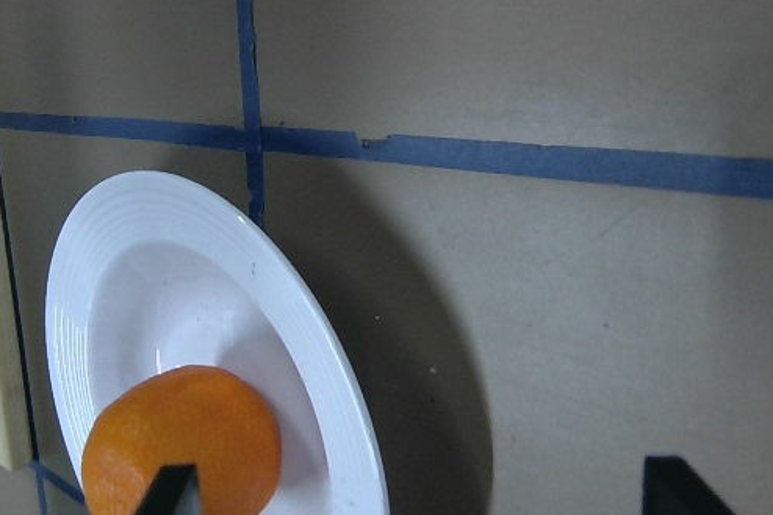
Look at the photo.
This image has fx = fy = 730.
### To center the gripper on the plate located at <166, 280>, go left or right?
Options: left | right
left

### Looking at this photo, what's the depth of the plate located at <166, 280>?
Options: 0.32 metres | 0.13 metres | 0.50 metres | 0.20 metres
0.32 metres

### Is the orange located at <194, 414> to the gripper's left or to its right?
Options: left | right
left

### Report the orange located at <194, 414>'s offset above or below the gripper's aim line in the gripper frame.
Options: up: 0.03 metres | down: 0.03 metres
down: 0.03 metres

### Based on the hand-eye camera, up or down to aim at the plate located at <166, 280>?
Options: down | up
up

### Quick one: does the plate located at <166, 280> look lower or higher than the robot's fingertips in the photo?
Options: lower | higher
higher

